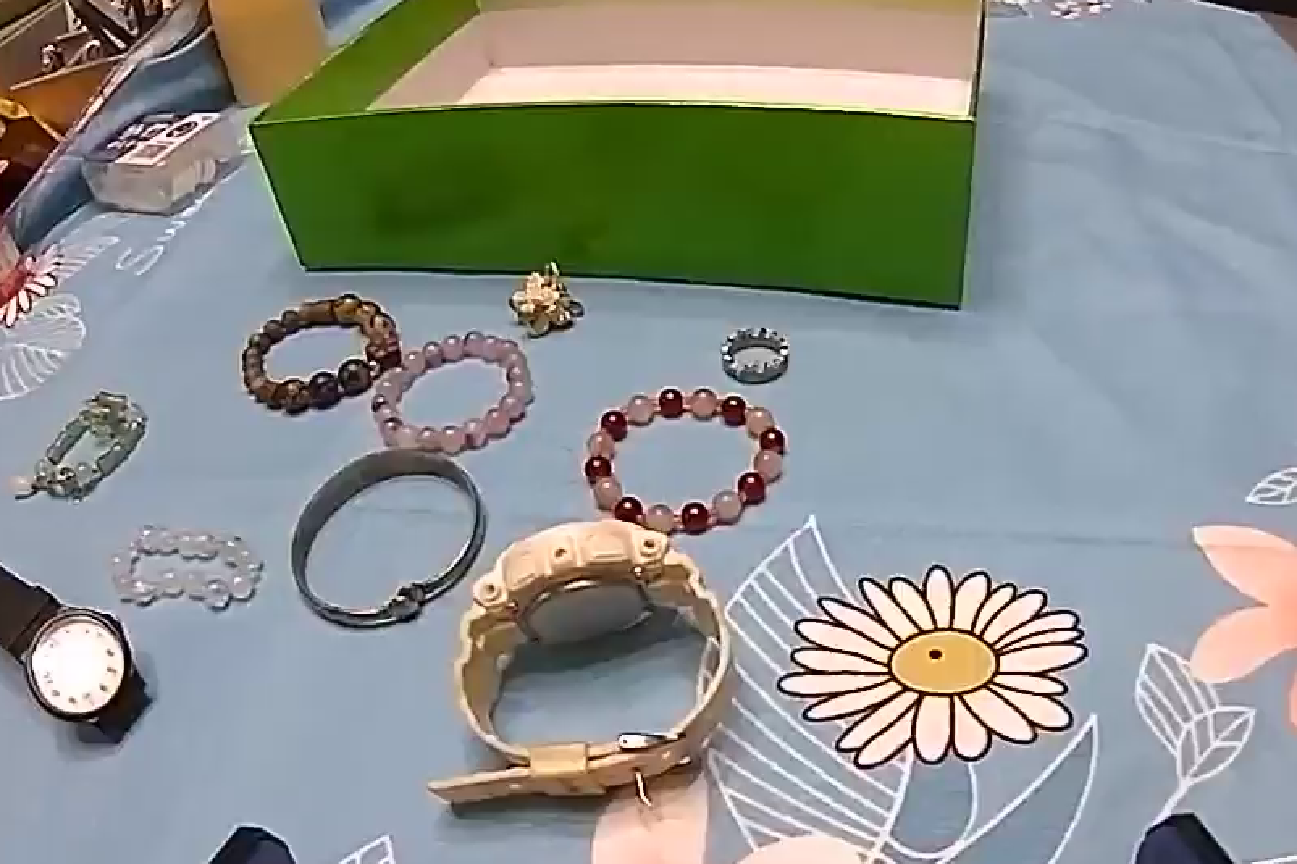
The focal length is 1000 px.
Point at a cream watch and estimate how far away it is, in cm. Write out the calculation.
Pixel: (572, 583)
Edges: (565, 523), (586, 795)
Size in the image = sqrt((586 - 565)^2 + (795 - 523)^2) = 273 px
Real size ≈ 6.1 cm
Depth = focal length * real size / size in the image = 1000 * 6.1 / 273 = 22.3 cm
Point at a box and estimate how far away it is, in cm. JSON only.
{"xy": [716, 110], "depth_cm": 29.2}
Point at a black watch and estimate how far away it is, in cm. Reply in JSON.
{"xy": [78, 664], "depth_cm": 23.5}
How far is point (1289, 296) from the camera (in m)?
0.330
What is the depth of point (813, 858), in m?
0.211
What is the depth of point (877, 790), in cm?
22.0
